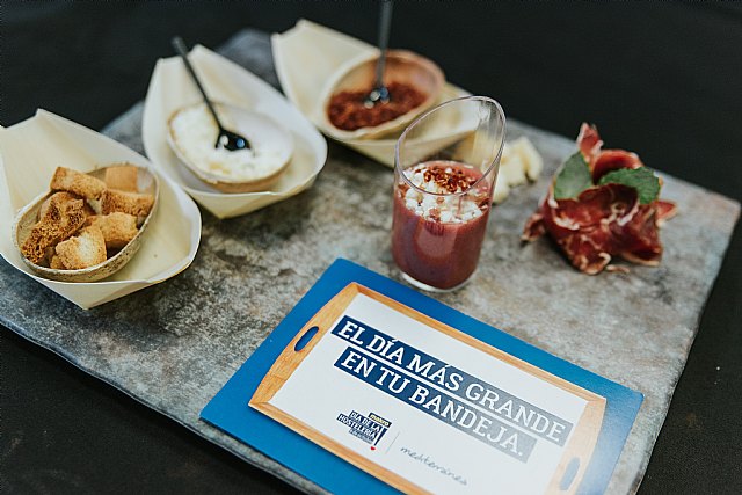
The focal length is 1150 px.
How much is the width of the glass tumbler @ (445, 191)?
0.047m
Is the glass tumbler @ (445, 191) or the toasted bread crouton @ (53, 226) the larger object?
the glass tumbler
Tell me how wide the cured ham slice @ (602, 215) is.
0.063m
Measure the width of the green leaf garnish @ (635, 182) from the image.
0.017m
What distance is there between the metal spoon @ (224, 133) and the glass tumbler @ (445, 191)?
0.145m
